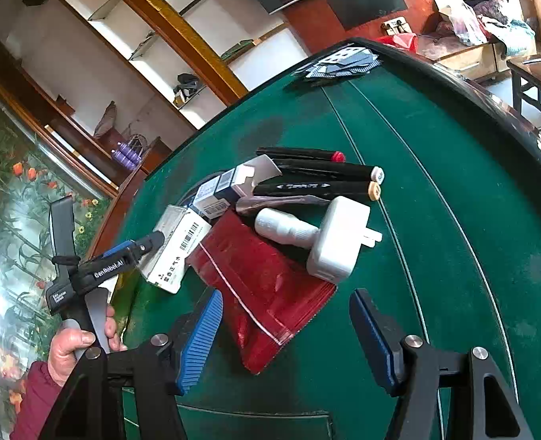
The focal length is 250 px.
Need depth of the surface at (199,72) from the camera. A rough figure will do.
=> 129 cm
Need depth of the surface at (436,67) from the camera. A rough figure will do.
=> 22 cm
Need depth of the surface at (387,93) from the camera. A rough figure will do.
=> 26 cm
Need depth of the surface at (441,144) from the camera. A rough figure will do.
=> 17 cm
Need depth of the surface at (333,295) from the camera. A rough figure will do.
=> 16 cm
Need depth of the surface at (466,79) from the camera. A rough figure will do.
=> 18 cm
